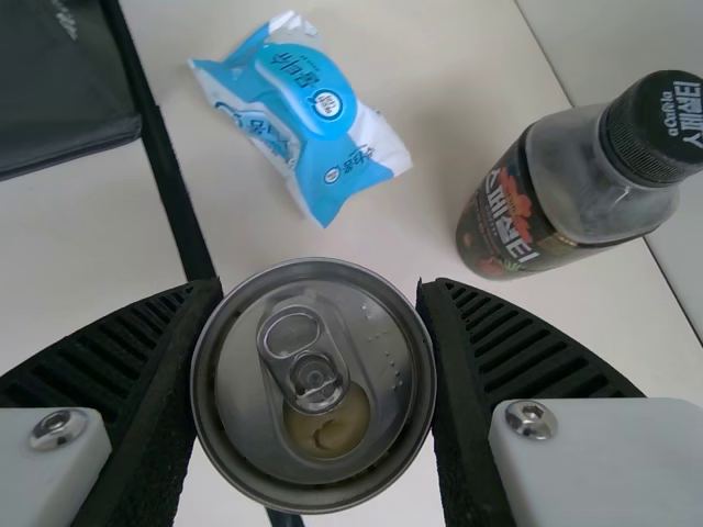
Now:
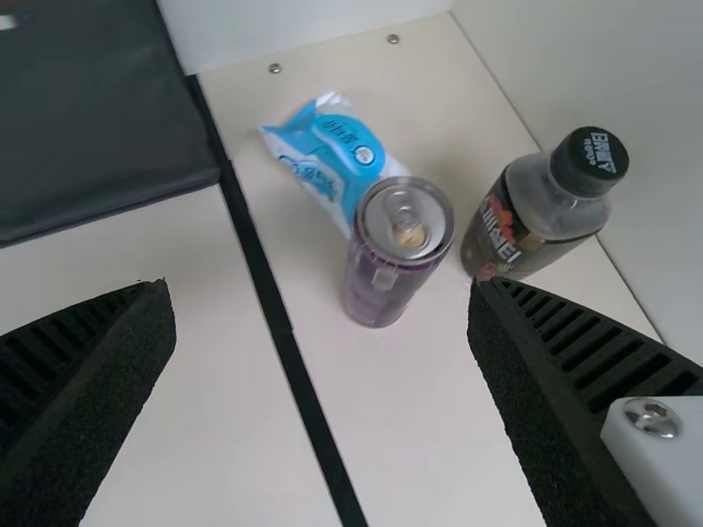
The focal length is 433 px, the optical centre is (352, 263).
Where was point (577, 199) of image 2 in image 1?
[632, 186]
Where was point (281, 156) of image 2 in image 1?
[218, 103]
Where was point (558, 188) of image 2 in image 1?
[606, 168]
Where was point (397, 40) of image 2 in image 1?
out of view
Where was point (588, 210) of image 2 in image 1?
[646, 203]
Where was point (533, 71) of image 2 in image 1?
out of view
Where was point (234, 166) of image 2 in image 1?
[162, 114]
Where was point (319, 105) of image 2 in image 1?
[272, 31]
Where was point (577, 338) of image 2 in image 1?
on the gripper
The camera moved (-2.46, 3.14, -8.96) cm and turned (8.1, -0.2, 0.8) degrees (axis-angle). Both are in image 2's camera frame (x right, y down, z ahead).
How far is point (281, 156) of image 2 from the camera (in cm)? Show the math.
Same point in image 1: (218, 103)
Lens distortion: small
With the camera's turn undone = (218, 103) rotated by (-8.1, 0.2, -0.8) degrees = (223, 171)
Shift in x = 223 − 281 = -58 px
Pixels from centre = 223 − 352 = -129 px
Depth = (focal length × move right − pixels from centre × move ahead) / shift = (433 × (-2.46) − (-129) × (-8.96)) / (-58) = (-1065.18 − 1155.84) / (-58) = -2221.02 / (-58) = 38.3 cm
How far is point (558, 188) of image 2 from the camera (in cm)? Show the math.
Same point in image 1: (606, 168)
Lens distortion: small
With the camera's turn undone = (606, 168) rotated by (-8.1, 0.2, -0.8) degrees = (602, 227)
Shift in x = 602 − 558 = 44 px
Pixels from centre = 602 − 352 = 250 px
Depth = (focal length × move right − pixels from centre × move ahead) / shift = (433 × (-2.46) − 250 × (-8.96)) / 44 = (-1065.18 − (-2240)) / 44 = 1174.82 / 44 = 26.7 cm
